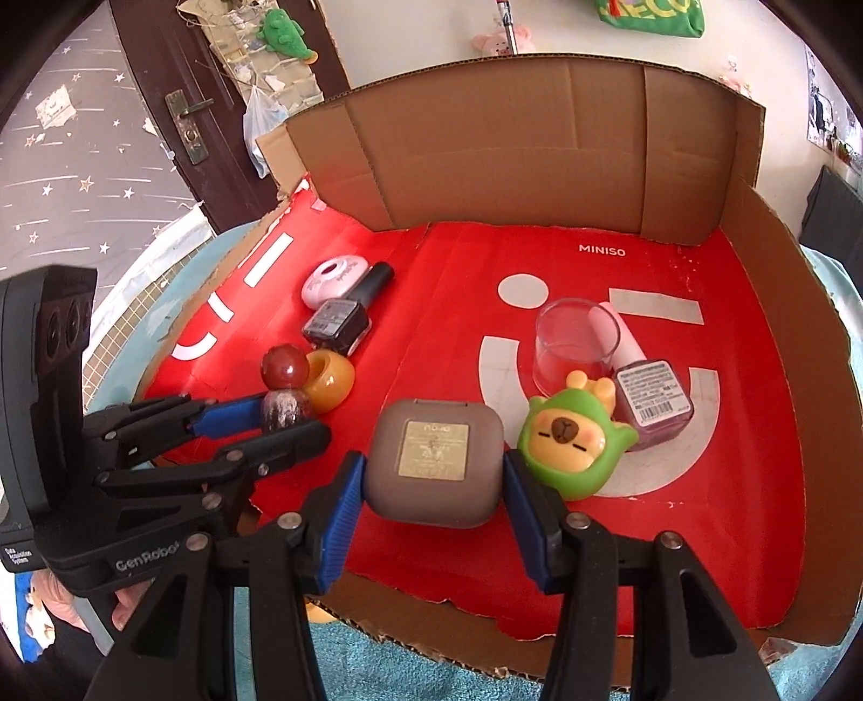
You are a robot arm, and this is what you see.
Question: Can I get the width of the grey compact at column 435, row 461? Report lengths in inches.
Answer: roughly 2 inches

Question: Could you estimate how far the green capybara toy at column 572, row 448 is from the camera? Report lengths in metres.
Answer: roughly 0.10 metres

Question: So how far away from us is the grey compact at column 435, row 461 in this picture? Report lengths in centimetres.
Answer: roughly 11 centimetres

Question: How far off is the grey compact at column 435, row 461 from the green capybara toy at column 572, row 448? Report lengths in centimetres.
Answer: roughly 5 centimetres

